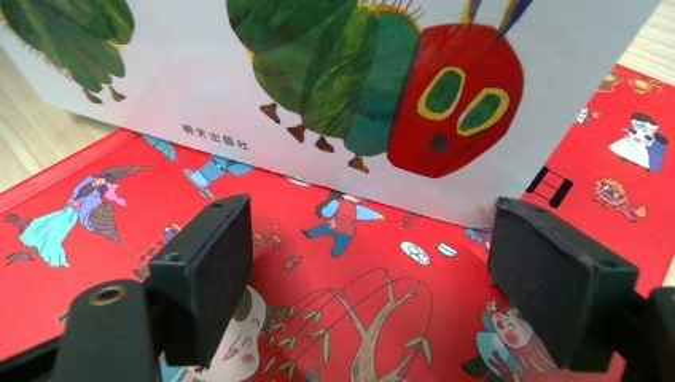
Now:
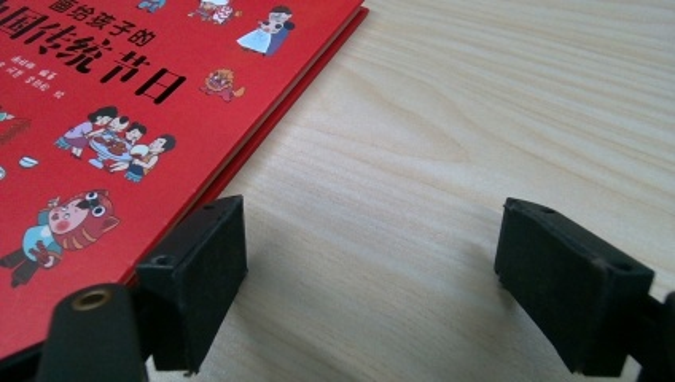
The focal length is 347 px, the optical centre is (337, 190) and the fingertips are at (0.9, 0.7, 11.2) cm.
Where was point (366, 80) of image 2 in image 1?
out of view
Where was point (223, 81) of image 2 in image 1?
[616, 195]
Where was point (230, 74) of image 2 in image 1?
[619, 186]
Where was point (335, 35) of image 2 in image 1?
out of view
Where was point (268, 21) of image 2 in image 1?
[634, 129]
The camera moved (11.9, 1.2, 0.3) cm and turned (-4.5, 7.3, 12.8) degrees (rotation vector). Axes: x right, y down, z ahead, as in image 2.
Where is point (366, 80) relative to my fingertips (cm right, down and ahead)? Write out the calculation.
Match in image 1: out of view, so can't triangulate
Estimated depth ≈ 14.2 cm
Right of the camera = (x - centre x) · depth / focal length = (366 - 337) · 14.2 / 347 = 1.2 cm
Down from the camera = (y - centre y) · depth / focal length = (80 - 190) · 14.2 / 347 = -4.5 cm
From the fingertips = (right, down, depth) - fingertips = (1.2, -4.5, 14.2) - (0.9, 0.7, 11.2) = (0.3, -5.2, 3.0) cm
Is that point where the fingertips would close? no
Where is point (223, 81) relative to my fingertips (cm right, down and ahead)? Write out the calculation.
Match in image 1: (616, 195)
Lens distortion: small
With the camera's turn undone = (616, 195) rotated by (4.5, -7.3, -12.8) degrees = (544, 116)
Shift in x = 544 - 223 = 321 px
Pixels from centre = 544 - 337 = 207 px
Depth = (focal length · move right - pixels from centre · move ahead) / shift = (347 · 11.9 - 207 · 0.3) / 321 = (4129.3 - 62.1) / 321 = 4067.2 / 321 = 12.7 cm
Right of the camera = (x - centre x) · depth / focal length = (223 - 337) · 12.7 / 347 = -4.2 cm
Down from the camera = (y - centre y) · depth / focal length = (81 - 190) · 12.7 / 347 = -4.0 cm
From the fingertips = (right, down, depth) - fingertips = (-4.2, -4.0, 12.7) - (0.9, 0.7, 11.2) = (-5.1, -4.7, 1.5) cm
Is that point where the fingertips would close? no
